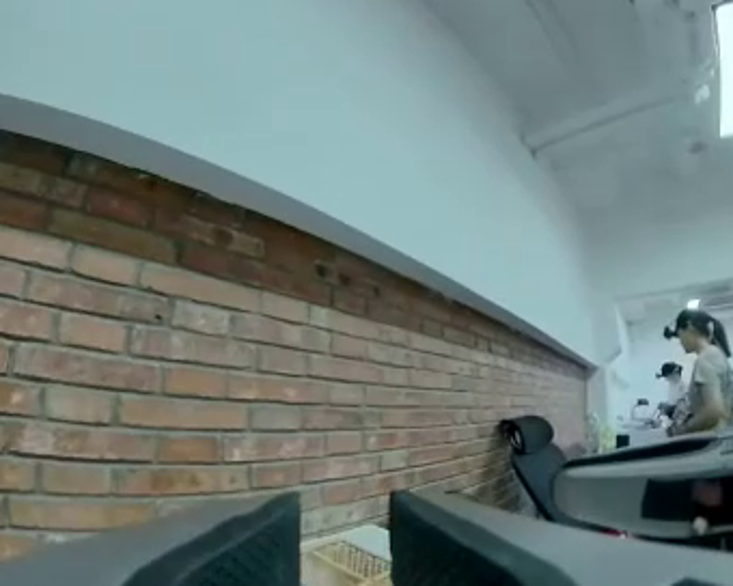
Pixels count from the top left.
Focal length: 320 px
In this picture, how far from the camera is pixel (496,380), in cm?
131.3 cm
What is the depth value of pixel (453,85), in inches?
53.0 in
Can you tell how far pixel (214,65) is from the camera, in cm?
51.3 cm
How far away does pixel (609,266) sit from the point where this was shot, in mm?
2981 mm
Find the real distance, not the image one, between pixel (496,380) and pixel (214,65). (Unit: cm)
139.5 cm
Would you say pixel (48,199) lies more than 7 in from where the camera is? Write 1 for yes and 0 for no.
1
